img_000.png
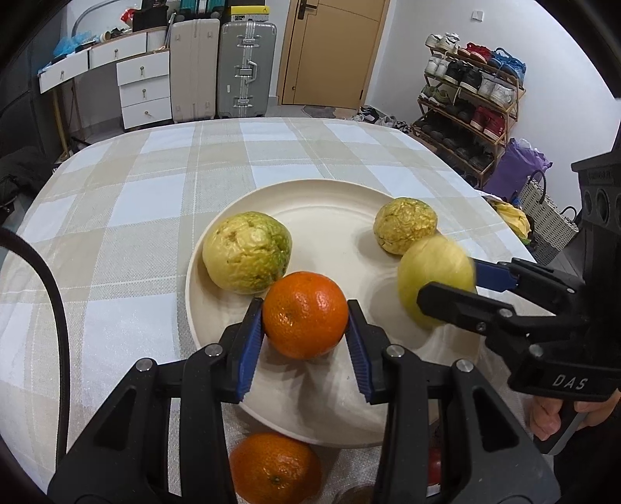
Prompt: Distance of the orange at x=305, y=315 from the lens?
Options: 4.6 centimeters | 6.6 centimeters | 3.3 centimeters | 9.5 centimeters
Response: 9.5 centimeters

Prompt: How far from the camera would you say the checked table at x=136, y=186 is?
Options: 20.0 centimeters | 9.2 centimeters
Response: 20.0 centimeters

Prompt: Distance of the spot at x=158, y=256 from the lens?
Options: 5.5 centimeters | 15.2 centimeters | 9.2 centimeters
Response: 15.2 centimeters

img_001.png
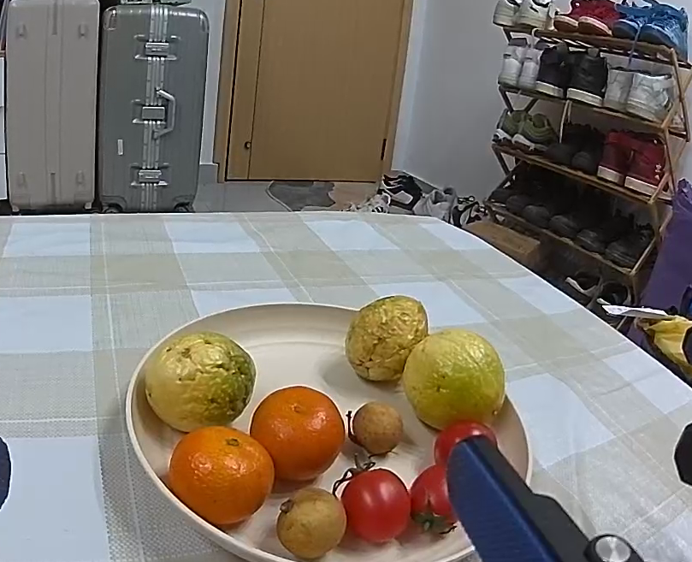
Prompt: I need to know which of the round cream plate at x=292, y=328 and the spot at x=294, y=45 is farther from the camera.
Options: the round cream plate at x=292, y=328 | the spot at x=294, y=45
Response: the spot at x=294, y=45

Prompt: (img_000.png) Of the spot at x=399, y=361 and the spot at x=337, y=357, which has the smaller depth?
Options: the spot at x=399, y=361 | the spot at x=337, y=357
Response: the spot at x=399, y=361

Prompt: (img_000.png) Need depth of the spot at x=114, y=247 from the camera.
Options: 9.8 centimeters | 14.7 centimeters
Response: 14.7 centimeters

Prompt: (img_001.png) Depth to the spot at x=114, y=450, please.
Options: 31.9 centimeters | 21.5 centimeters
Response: 21.5 centimeters

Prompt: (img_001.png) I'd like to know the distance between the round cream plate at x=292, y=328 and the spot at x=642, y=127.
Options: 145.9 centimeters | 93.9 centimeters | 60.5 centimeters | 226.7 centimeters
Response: 145.9 centimeters

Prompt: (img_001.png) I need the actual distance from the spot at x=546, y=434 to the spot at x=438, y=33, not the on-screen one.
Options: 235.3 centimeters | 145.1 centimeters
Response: 235.3 centimeters

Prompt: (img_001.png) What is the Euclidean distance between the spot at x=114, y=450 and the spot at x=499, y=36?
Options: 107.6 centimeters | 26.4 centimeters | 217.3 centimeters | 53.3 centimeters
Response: 217.3 centimeters

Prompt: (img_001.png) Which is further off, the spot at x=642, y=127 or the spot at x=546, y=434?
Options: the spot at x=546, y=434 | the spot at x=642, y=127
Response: the spot at x=642, y=127

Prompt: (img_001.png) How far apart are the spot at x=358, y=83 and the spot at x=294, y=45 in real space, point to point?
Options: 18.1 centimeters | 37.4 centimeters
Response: 37.4 centimeters

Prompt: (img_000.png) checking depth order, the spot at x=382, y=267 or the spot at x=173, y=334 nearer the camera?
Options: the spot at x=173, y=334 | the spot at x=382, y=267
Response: the spot at x=173, y=334

